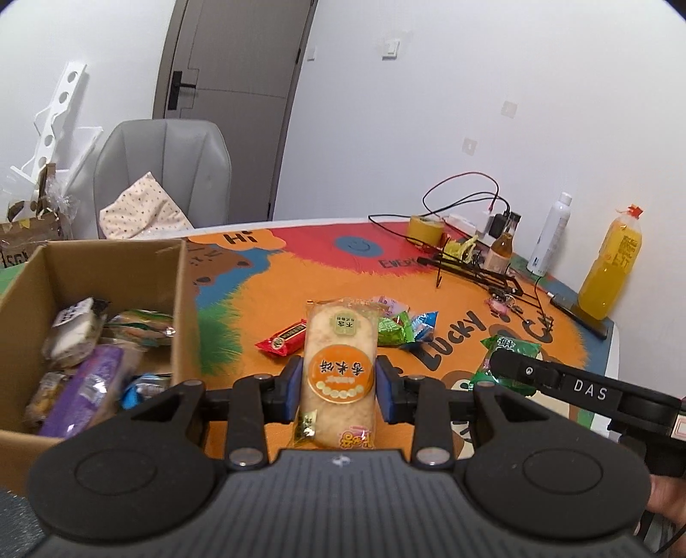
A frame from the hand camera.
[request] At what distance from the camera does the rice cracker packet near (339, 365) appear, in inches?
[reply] It's roughly 5.3 in from the lens.
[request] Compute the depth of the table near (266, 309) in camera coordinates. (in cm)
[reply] Maybe 37.3 cm.
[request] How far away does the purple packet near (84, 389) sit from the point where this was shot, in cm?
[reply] It's roughly 16.7 cm from the lens.
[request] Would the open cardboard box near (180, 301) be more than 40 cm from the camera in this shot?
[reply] no
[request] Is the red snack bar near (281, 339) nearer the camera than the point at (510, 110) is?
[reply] yes
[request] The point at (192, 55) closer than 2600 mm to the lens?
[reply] yes
